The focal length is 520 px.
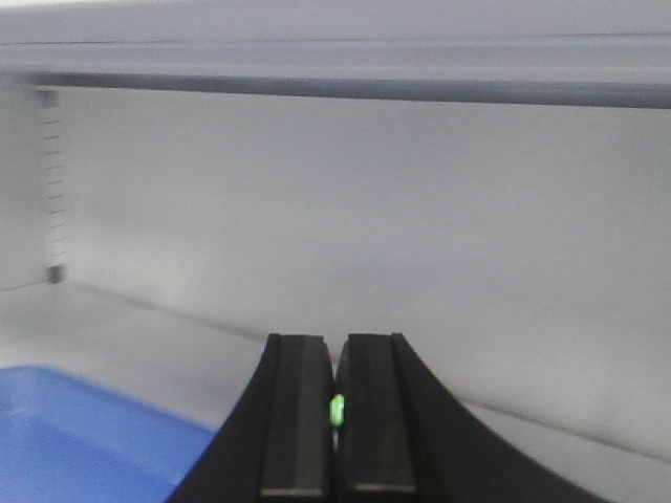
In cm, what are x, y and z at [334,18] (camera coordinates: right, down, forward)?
(0.0, -9.1, 21.8)

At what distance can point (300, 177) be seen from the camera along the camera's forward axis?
52.2 centimetres

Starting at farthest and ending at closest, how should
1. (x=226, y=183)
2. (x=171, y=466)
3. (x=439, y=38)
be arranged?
(x=226, y=183), (x=171, y=466), (x=439, y=38)

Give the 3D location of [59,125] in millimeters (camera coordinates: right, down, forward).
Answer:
(-351, -142, 667)

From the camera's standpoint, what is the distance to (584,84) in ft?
1.27

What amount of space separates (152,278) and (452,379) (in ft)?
1.24

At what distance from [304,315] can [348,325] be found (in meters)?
0.05

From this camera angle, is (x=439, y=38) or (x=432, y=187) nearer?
(x=439, y=38)

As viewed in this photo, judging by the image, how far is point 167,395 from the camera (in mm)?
442

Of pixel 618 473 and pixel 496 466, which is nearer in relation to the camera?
pixel 496 466

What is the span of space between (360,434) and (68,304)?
64.2 centimetres

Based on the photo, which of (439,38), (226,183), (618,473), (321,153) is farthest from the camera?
(226,183)

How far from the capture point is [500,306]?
1.467ft

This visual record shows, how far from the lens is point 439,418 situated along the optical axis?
8.1cm

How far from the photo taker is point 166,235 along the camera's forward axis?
618 mm

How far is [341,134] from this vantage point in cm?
49.5

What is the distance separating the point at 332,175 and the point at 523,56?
276 millimetres

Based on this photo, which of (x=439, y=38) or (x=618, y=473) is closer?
(x=439, y=38)

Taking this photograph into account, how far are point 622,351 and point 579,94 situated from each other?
0.20 m

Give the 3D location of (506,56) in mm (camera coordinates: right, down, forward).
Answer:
(83, -87, 250)

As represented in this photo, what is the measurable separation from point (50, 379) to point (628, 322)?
0.44m

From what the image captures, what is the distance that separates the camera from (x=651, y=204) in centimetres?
38.4

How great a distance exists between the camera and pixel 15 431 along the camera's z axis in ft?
1.23
